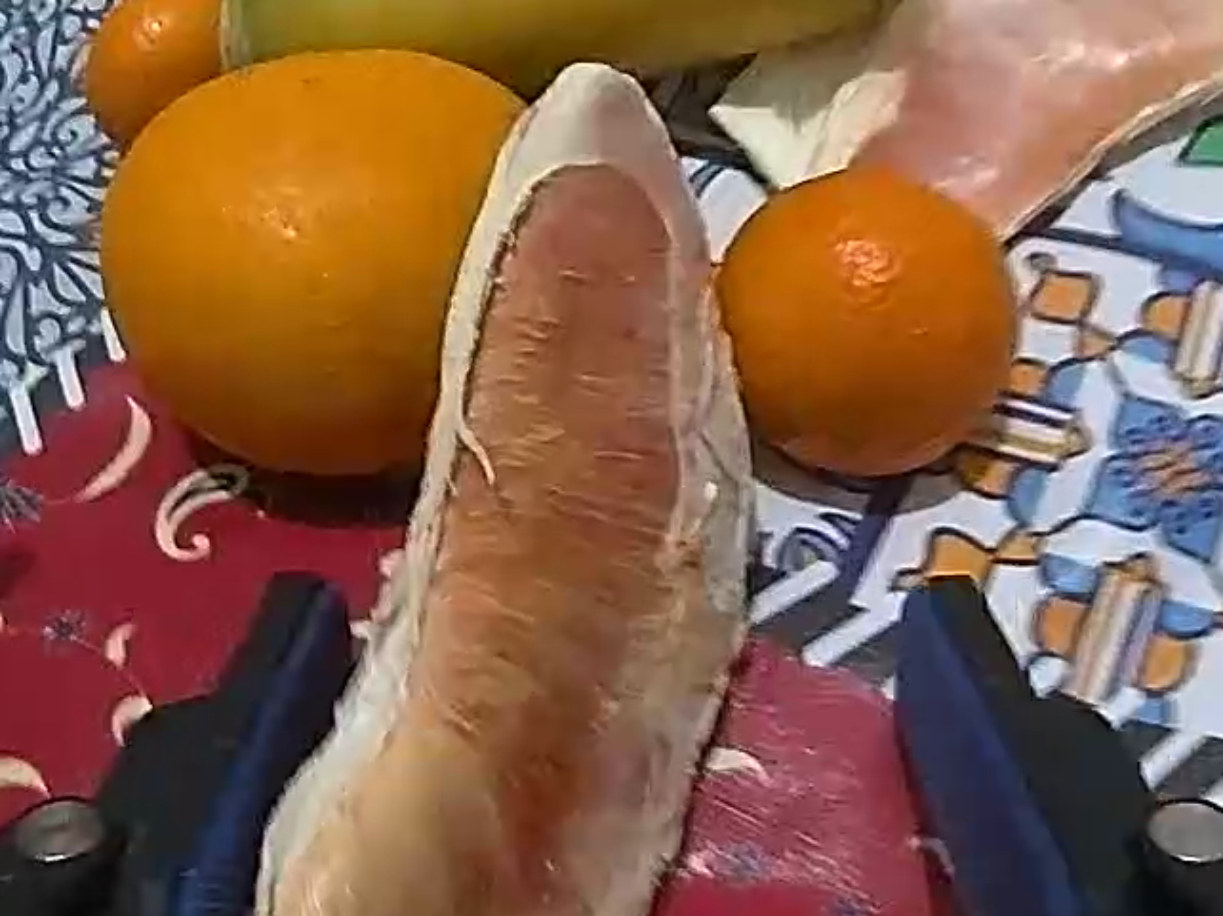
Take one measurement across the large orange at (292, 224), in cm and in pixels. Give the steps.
Physical span ~ 5.2 cm
Opposite edges: (227, 449), (342, 53)
Span in the image = sqrt((342 - 227)**2 + (449 - 53)**2) = 412 px
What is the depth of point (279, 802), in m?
0.085
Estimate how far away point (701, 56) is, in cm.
17.3
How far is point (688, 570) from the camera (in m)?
0.114
